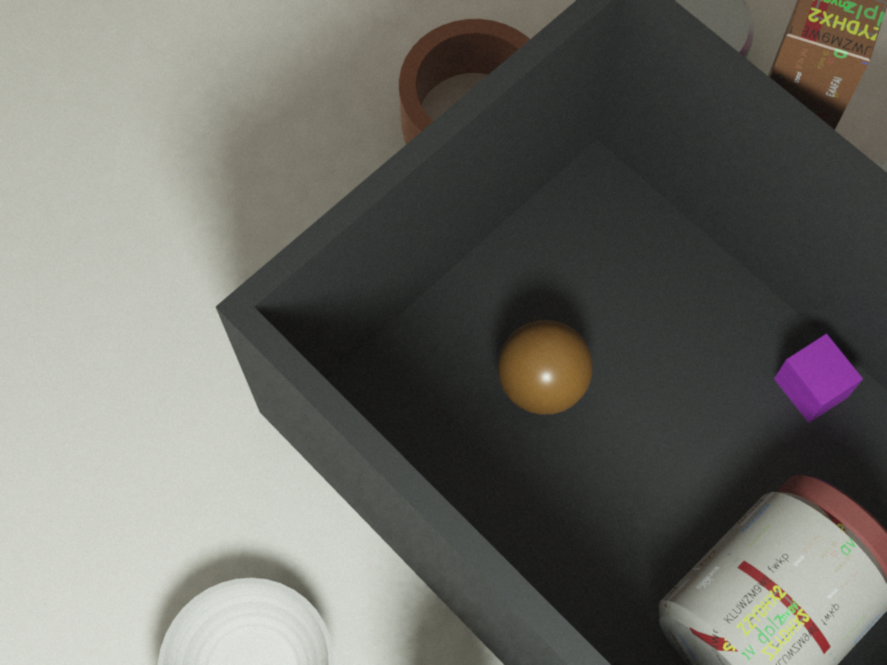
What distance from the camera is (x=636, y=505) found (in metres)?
0.828

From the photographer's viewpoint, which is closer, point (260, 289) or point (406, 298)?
point (260, 289)

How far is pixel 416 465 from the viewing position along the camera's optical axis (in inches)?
33.02

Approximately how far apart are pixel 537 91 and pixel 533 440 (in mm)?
211

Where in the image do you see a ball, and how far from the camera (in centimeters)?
(545,367), 80.3 centimeters

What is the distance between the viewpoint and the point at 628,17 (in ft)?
2.568

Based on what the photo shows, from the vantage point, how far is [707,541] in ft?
2.690

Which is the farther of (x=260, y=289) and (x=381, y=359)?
(x=381, y=359)

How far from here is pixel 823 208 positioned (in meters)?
0.765

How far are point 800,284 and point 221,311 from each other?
362mm

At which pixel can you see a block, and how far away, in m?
(817, 377), 0.821 m

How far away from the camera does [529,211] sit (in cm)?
90.1

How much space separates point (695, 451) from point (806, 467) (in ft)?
0.221

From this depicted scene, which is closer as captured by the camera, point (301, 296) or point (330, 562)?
point (301, 296)

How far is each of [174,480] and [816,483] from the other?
37.6 centimetres

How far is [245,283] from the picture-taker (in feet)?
2.301

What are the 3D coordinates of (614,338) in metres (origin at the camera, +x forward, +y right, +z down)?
(0.868, 0.107, 0.003)

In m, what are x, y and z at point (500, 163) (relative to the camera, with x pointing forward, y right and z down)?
(0.815, 0.033, -0.099)

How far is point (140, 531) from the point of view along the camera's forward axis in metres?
0.828
